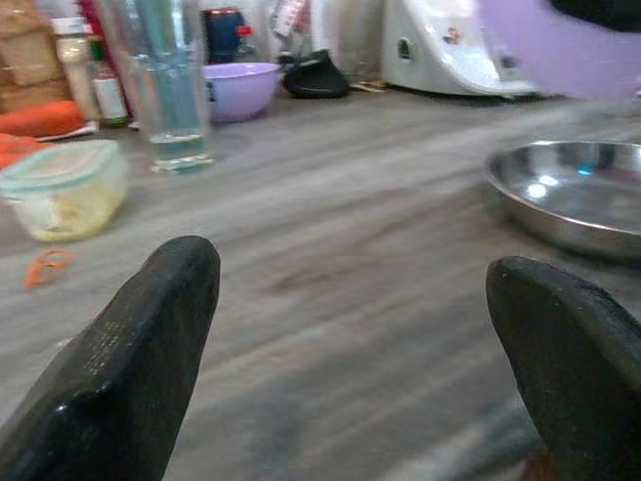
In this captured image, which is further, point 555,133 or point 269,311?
point 555,133

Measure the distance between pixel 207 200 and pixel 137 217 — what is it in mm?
53

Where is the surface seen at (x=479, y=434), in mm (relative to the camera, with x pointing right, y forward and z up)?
(55, 142, -67)

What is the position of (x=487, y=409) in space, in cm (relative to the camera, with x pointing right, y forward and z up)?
(6.1, 14.9, -6.1)

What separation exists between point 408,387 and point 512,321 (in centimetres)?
8.0

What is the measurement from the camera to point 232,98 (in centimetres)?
52.5

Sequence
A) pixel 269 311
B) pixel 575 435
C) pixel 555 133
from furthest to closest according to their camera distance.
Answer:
pixel 555 133, pixel 269 311, pixel 575 435

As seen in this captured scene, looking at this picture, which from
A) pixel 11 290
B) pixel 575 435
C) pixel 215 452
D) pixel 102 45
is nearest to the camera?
pixel 575 435

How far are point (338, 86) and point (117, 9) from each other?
1.308 feet

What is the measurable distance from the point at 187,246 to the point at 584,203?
10.79 inches

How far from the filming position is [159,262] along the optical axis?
0.269 feet

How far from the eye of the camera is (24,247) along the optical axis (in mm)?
278

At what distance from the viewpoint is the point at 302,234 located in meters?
0.272

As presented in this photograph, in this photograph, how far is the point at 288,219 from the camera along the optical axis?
29.4 centimetres

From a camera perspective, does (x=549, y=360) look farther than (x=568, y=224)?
No

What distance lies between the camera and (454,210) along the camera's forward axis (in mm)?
290

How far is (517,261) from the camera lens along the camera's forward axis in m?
0.095

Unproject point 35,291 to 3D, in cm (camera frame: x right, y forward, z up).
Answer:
(-16.0, 23.3, -2.8)

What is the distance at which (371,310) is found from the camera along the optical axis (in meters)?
0.201

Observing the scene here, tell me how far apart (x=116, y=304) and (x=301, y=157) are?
35.7 cm

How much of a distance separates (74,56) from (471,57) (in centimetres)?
52.1

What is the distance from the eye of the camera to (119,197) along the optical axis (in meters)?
0.311

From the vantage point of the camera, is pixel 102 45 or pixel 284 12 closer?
pixel 102 45
